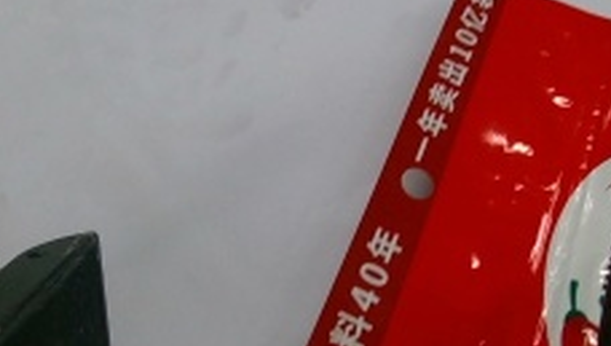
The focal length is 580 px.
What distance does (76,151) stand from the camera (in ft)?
0.602

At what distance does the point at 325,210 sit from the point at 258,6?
0.298 feet

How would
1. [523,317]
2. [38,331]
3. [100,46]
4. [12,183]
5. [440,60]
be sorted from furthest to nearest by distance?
[100,46] > [12,183] > [440,60] > [523,317] > [38,331]

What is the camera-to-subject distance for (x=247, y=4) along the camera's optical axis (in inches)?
8.46

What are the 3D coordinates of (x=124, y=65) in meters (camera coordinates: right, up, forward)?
(-0.063, 0.037, 0.204)

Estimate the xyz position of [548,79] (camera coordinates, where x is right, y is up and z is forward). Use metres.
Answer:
(0.065, 0.025, 0.161)

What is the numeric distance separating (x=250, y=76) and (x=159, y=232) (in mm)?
62

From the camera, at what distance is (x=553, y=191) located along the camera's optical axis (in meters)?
0.143

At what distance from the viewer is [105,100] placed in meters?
0.195

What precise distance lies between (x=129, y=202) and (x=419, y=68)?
9.7 centimetres

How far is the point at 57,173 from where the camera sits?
0.179 m

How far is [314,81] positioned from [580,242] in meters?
0.092

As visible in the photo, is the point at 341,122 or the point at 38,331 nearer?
the point at 38,331

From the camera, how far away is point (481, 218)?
0.444ft

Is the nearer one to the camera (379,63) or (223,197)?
(223,197)

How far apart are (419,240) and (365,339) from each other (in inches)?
1.04

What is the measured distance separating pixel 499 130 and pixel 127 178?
10.6 cm

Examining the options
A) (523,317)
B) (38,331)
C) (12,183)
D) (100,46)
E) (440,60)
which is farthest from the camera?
(100,46)

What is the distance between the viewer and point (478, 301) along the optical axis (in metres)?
0.125

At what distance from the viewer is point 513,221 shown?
0.448 ft

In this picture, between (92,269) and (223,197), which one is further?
(223,197)

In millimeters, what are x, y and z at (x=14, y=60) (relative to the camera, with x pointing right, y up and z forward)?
(-106, 41, 213)

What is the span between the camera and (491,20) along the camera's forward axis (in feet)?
0.549
